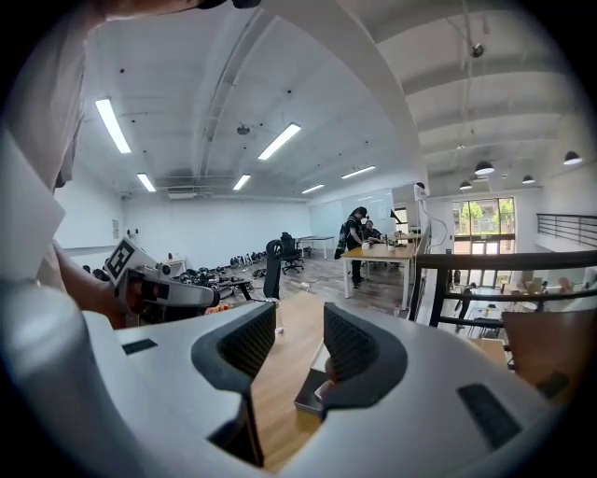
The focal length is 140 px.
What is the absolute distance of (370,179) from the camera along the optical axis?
4.896 meters

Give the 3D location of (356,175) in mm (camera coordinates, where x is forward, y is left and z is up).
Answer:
(5019, -2253, 2383)

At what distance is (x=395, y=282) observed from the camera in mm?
2379

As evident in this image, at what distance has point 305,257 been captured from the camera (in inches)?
234.58

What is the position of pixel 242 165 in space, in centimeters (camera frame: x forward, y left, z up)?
(441.9, 195.5, 245.3)

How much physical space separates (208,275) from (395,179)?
7129 millimetres

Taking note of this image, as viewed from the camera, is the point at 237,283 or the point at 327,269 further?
the point at 327,269

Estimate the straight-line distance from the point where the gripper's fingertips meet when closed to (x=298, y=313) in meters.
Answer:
0.779

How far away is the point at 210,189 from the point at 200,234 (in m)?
1.699

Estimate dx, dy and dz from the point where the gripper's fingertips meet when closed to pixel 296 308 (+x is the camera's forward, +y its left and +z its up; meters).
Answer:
(0.721, 0.011, -0.404)

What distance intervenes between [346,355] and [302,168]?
597.8 cm

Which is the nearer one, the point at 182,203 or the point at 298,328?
the point at 298,328

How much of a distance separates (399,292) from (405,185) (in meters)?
3.948

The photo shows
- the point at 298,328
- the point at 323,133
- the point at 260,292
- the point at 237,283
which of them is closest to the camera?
the point at 298,328

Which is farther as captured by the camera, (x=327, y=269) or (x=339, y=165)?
(x=339, y=165)

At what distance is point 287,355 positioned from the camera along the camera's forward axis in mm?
466

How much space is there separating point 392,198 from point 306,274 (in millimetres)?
4027

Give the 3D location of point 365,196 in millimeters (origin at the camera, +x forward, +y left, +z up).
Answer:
(5129, -2599, 1555)

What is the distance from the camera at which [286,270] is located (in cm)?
426.7

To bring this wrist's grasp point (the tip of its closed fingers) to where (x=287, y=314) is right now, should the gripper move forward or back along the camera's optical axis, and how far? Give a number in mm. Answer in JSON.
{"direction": "forward", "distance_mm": 665}

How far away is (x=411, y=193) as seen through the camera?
406.4cm

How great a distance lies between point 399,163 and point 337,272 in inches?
164.43

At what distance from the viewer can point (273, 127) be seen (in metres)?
2.834

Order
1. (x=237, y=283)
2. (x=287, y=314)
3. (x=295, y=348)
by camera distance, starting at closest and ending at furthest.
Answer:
1. (x=295, y=348)
2. (x=287, y=314)
3. (x=237, y=283)

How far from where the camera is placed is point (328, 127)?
3018 mm

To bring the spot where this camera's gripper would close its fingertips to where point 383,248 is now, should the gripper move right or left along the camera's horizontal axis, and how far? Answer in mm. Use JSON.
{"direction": "right", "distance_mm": 1403}

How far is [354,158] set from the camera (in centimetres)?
462.6
